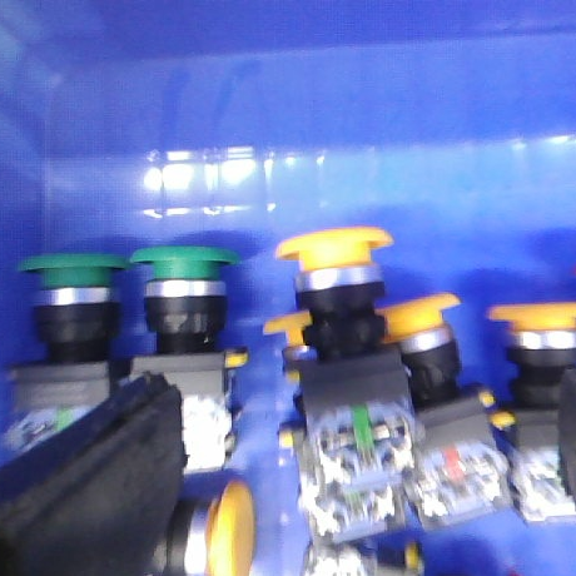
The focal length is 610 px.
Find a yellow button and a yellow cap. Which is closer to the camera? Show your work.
Yellow button: at (410, 318), depth ≈ 21.9 cm
Yellow cap: at (343, 247), depth ≈ 19.2 cm
Comparison: 19.2 < 21.9
Answer: yellow cap
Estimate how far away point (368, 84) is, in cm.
26.3
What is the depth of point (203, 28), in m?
0.243
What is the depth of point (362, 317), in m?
0.193
